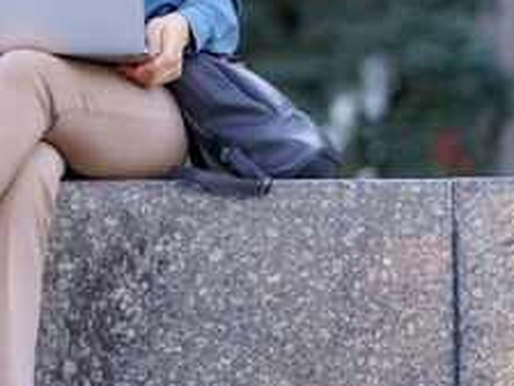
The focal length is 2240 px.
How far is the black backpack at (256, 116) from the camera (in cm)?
392.0
